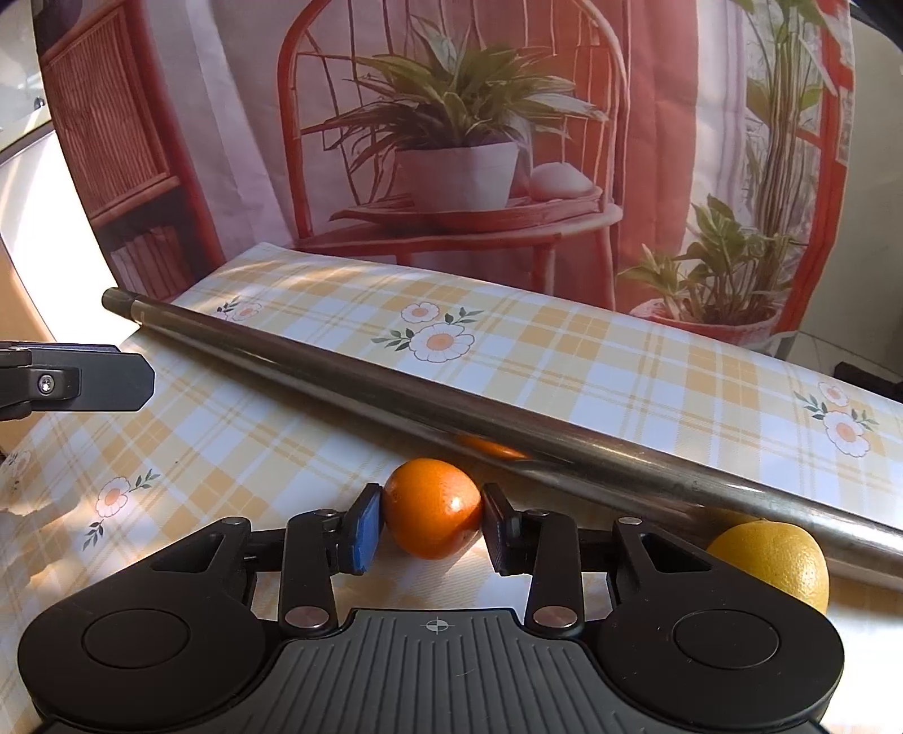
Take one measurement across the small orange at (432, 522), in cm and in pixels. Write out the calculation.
True size ≈ 3.3 cm
Endpoints: (432, 459), (432, 558)
Apparent size = 558 - 459 = 99 px
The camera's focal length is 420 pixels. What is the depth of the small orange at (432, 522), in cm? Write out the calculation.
Distance from the camera = focal length · true size / apparent size = 420 · 3.3 / 99 = 14.0 cm
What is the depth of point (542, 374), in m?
0.228
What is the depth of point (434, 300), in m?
0.299
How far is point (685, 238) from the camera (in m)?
0.510
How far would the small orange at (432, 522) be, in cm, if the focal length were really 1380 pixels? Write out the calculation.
Distance from the camera = focal length · true size / apparent size = 1380 · 3.3 / 99 = 46.0 cm
